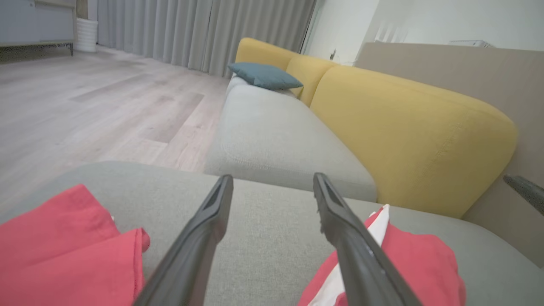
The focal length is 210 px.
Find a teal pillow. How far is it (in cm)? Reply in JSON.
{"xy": [267, 77], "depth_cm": 157.4}
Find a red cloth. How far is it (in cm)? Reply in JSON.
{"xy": [70, 262], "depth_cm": 15.1}
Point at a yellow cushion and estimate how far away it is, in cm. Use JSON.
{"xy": [429, 138], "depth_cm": 60.6}
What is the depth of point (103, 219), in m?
0.215
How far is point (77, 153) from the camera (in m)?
0.886
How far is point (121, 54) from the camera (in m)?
2.883
